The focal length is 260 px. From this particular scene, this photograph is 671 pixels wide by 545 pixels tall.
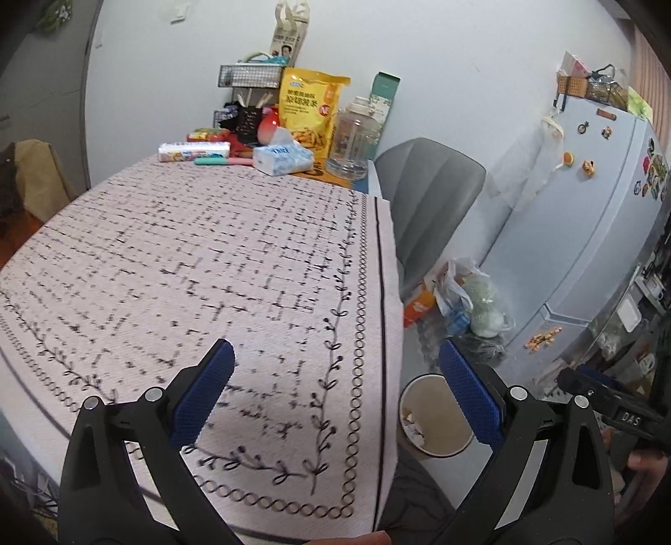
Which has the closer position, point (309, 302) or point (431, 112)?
point (309, 302)

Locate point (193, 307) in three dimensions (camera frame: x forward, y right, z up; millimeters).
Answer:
(254, -157, -43)

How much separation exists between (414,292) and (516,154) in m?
0.84

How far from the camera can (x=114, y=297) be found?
0.733 feet

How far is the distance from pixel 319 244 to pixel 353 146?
0.36m

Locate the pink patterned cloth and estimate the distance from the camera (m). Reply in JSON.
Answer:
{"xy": [201, 260], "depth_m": 0.312}

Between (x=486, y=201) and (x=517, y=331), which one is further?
(x=486, y=201)

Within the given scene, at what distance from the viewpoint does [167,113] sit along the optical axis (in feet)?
3.01

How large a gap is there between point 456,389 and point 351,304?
23.2cm

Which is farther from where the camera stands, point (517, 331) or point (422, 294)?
point (422, 294)

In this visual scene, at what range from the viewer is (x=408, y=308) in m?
1.23

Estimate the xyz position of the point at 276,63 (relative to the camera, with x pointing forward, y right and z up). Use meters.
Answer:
(0.696, -0.210, 0.741)

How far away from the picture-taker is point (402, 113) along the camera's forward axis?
0.88 metres

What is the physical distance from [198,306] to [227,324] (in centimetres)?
4.1

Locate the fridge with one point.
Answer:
(587,218)

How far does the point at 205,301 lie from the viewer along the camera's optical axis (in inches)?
10.39

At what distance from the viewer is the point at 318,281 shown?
0.34 metres

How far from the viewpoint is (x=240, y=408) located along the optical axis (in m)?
0.19

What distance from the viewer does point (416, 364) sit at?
1150 mm
